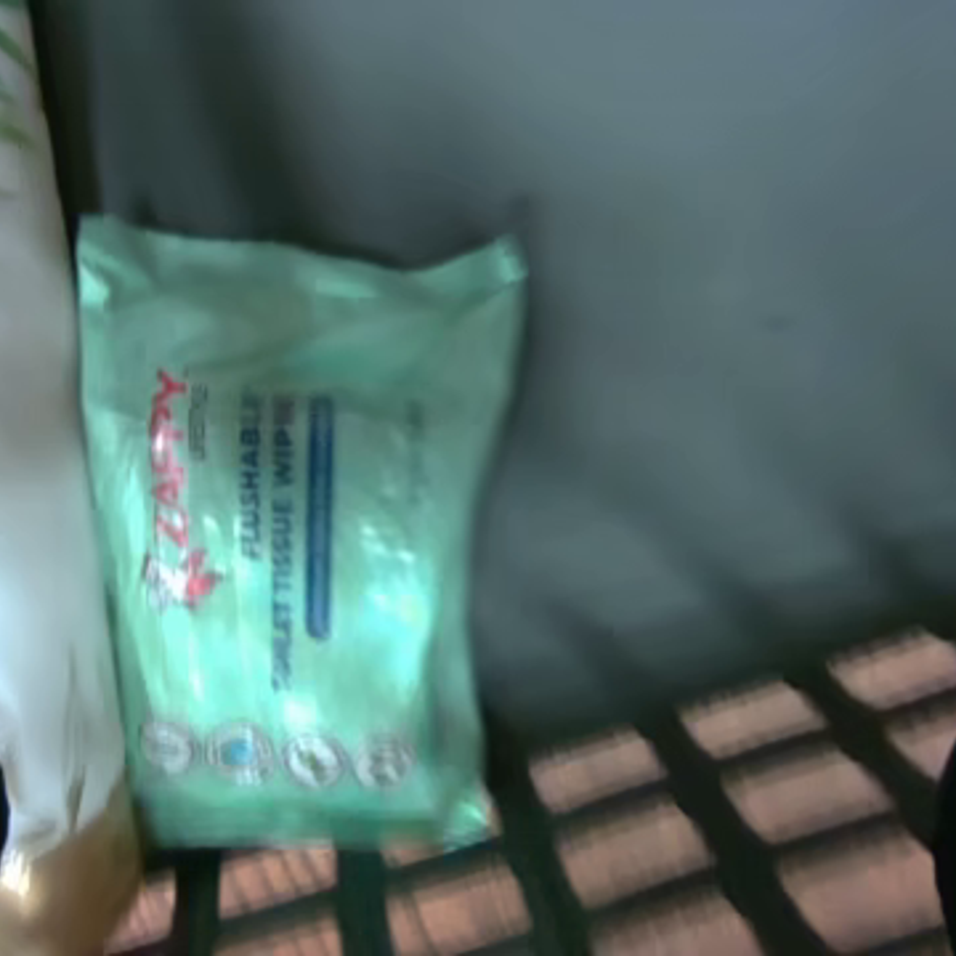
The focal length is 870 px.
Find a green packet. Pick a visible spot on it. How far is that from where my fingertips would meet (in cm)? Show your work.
Where the fingertips would meet: pixel (439, 786), depth ≈ 9.5 cm
Green packet: pixel (298, 373), depth ≈ 16.5 cm
Forward = object depth - fingertip depth = 16.5 - 9.5 = 7.0 cm
Right of the fingertips ≈ -2.8 cm
Down from the fingertips ≈ -5.4 cm
Distance = √(forward² + right² + down²) = √(7.0² + (-2.8)² + (-5.4)²) = 9.3 cm
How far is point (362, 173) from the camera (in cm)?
16.8
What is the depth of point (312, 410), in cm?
16.5
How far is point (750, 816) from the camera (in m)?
0.175
